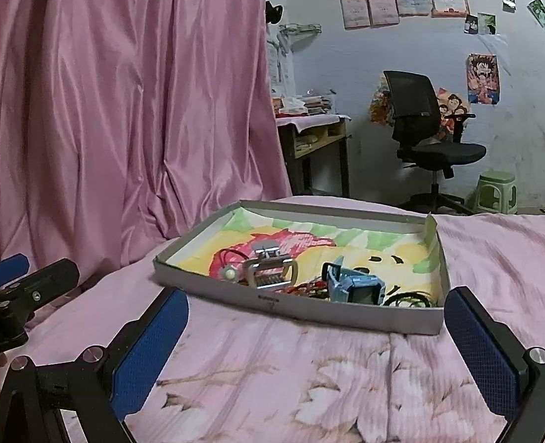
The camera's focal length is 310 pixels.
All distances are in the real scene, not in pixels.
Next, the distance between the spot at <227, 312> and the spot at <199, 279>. roughly 0.050 m
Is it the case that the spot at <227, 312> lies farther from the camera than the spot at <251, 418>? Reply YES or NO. YES
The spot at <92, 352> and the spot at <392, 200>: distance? roughly 2.283 m
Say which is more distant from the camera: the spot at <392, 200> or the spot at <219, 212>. the spot at <392, 200>
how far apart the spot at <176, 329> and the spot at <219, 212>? roughly 0.433 m
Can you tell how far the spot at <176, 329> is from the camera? roughly 0.104 m
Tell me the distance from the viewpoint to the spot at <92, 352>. roughly 0.071 m
